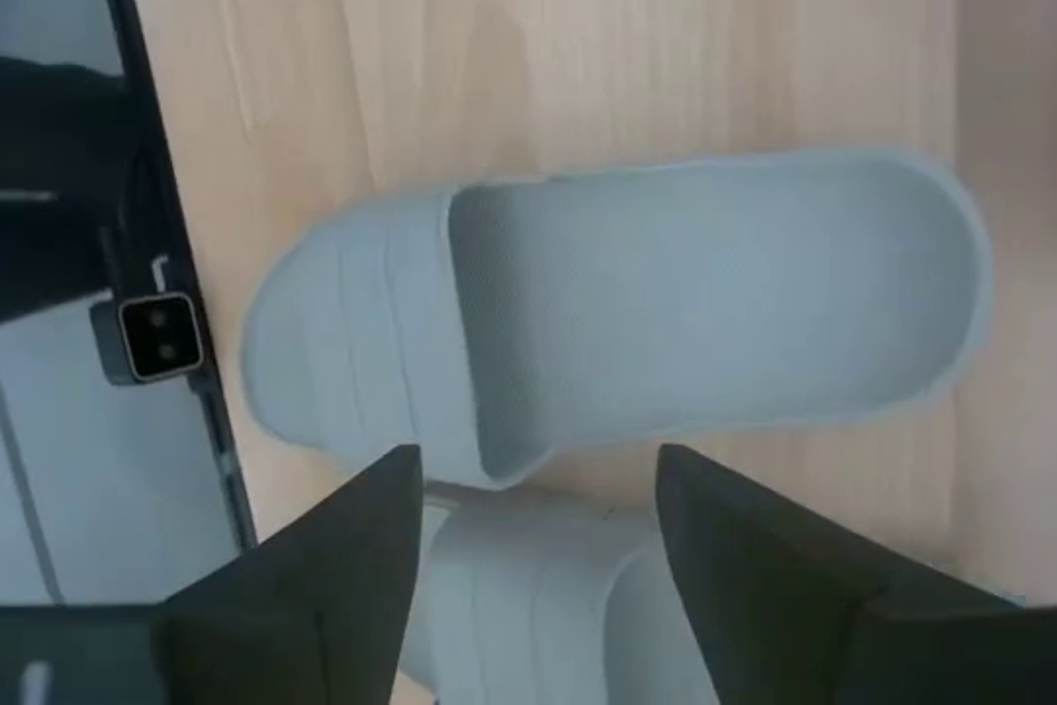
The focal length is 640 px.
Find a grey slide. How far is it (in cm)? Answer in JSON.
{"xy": [507, 322], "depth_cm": 22.2}
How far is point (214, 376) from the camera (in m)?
0.38
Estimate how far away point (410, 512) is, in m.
0.09
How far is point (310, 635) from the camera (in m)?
0.05
